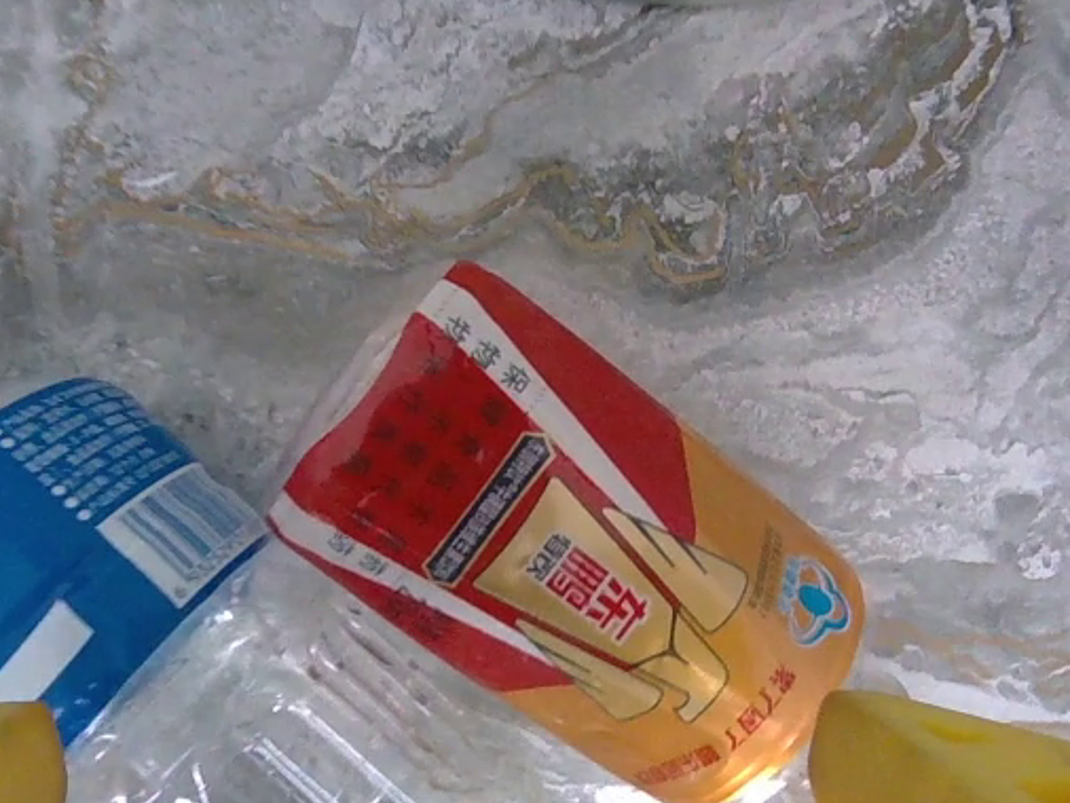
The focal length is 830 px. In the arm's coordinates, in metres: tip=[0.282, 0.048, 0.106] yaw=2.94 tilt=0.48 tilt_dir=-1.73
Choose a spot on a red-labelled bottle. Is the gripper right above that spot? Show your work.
Red-labelled bottle: pixel (576, 594)
Going straight down, the gripper lands at: (443, 652)
Gap right in the picture ≈ 0.021 m
Gap up in the picture ≈ 0.009 m
Picture right, in the arm's axes = (cos(yaw), sin(yaw)) = (cos(2.94), sin(2.94)) = (-0.980, 0.200)
Picture up, in the arm's axes = (-sin(yaw), cos(yaw)) = (-0.200, -0.980)
Move = gap right · picture right + gap up · picture up = 0.021 · (-0.980, 0.200) + 0.009 · (-0.200, -0.980) = (-0.022, -0.005) m
Goal = tip + move = (0.282, 0.048) + (-0.022, -0.005) = (0.260, 0.043) m
Distance to move = √((-0.022)² + (-0.005)²) = 0.023 m
Lined up (within 0.02 m)? 0.023 ≥ 0.02, so no
